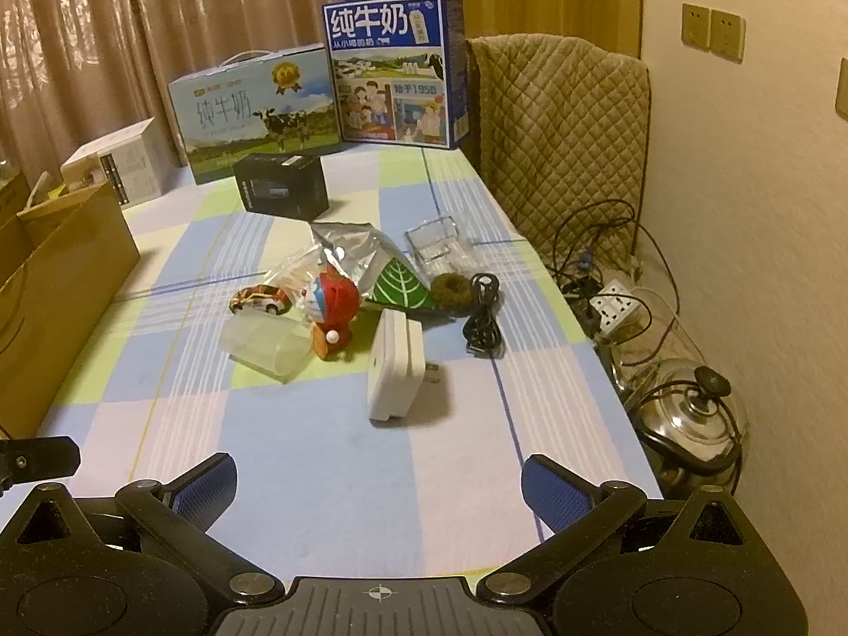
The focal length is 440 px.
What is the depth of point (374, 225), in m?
0.52
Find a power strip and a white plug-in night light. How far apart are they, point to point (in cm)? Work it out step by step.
Power strip: pixel (618, 308), depth: about 72.0 cm
White plug-in night light: pixel (394, 367), depth: about 27.3 cm
Difference in the image plane: about 43.9 cm
Depth difference = 72.0 - 27.3 = 44.7 cm
Straight-line distance = sqrt(difference in the image plane^2 + depth difference^2) = sqrt(43.9^2 + 44.7^2) = 62.7 cm
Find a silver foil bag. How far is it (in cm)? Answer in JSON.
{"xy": [363, 249], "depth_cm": 41.7}
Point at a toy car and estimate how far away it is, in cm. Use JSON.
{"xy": [258, 300], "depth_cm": 41.7}
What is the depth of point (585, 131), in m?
0.73
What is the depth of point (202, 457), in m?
0.31
